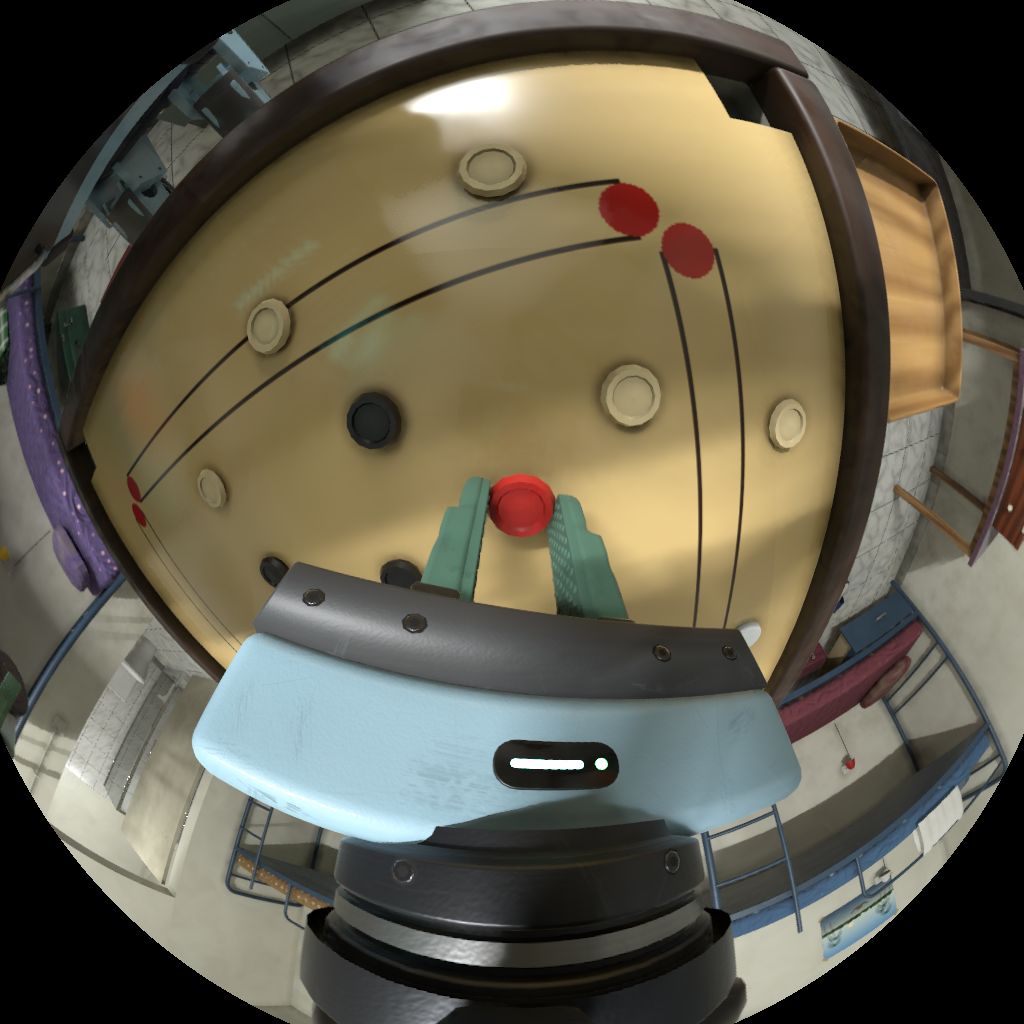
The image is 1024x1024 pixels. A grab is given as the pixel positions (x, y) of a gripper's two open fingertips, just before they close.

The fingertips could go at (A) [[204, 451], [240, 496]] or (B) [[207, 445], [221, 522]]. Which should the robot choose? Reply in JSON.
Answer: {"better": "B", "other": "slips"}

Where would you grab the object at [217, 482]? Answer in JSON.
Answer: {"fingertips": [[199, 457], [231, 514]]}

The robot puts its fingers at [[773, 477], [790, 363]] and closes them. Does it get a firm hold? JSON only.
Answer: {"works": true}

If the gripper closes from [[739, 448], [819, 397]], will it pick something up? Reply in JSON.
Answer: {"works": true}

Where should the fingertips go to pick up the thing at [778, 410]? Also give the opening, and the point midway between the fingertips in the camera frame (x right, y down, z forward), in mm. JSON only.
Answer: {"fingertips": [[768, 461], [796, 383]], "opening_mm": 53, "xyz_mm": [163, -54, 151]}

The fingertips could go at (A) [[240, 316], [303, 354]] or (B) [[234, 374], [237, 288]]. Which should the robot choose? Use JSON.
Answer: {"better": "A", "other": "misses"}

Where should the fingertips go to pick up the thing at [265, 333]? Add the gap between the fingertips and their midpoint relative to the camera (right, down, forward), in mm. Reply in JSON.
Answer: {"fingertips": [[273, 372], [275, 280]], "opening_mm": 52, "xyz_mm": [-128, -100, 129]}

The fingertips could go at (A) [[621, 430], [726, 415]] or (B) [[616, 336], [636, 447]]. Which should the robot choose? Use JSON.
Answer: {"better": "B", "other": "slips"}

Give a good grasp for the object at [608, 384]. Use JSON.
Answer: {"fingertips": [[600, 437], [655, 349]]}

